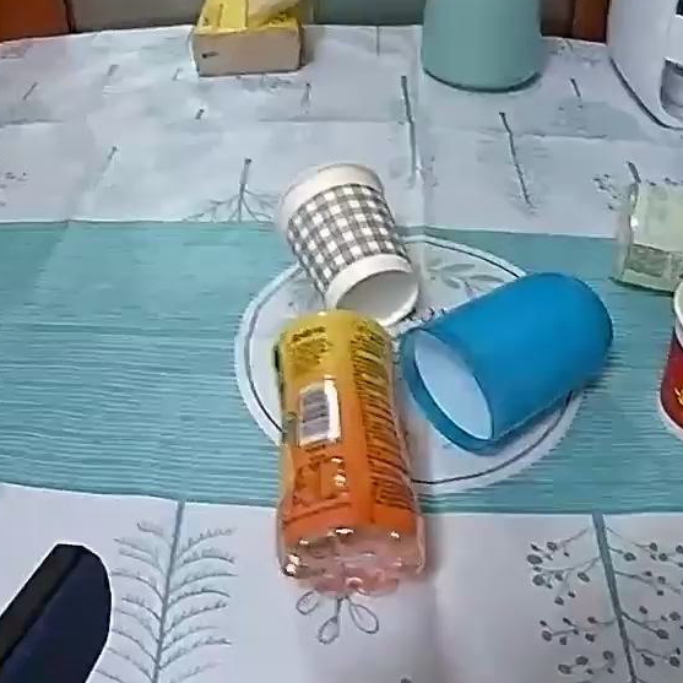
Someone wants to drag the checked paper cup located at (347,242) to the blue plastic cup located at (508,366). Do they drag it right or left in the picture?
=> right
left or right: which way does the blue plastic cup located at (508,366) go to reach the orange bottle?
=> left
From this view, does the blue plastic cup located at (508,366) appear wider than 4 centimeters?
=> yes
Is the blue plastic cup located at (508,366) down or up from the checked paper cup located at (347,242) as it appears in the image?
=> down
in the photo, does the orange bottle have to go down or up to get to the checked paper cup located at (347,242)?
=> up
